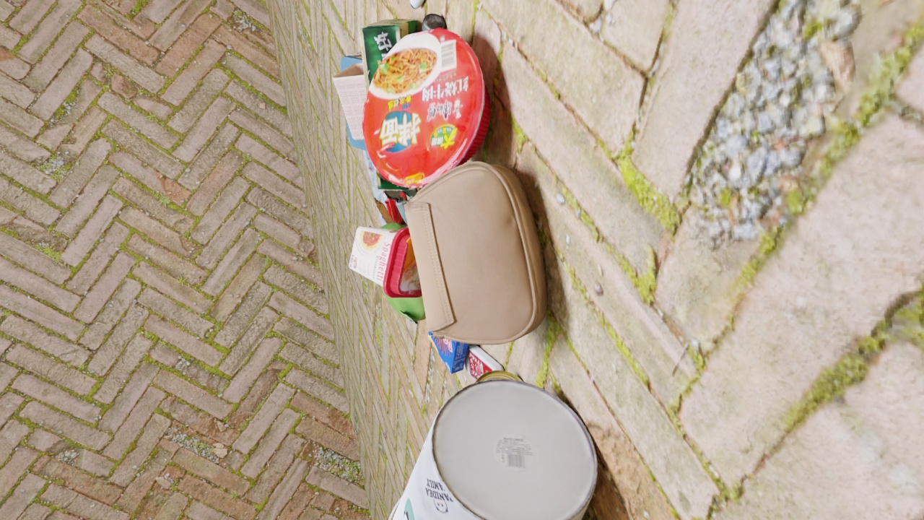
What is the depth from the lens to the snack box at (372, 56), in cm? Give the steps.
Opposite edges: (390, 19), (390, 188)
Real span across the view ≈ 25.6 cm
Apparent span = 188 - 19 = 169 px
Focal length ≈ 660 px
Distance = focal length * real span / apparent span = 660 * 25.6 / 169 = 100.0 cm
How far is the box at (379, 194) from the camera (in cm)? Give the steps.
Opposite edges: (362, 150), (400, 226)
Real span across the view ≈ 17.1 cm
Apparent span = sqrt((400 - 362)^2 + (226 - 150)^2) = 85 px
Distance = focal length * real span / apparent span = 660 * 17.1 / 85 = 132.8 cm
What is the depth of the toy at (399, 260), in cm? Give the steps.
Opposite edges: (391, 199), (412, 321)
Real span across the view ≈ 23.2 cm
Apparent span = sqrt((412 - 391)^2 + (321 - 199)^2) = 124 px
Distance = focal length * real span / apparent span = 660 * 23.2 / 124 = 123.5 cm
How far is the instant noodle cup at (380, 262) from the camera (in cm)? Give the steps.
Opposite edges: (349, 264), (416, 264)
Real span across the view ≈ 11.3 cm
Apparent span = 416 - 349 = 67 px
Distance = focal length * real span / apparent span = 660 * 11.3 / 67 = 111.3 cm
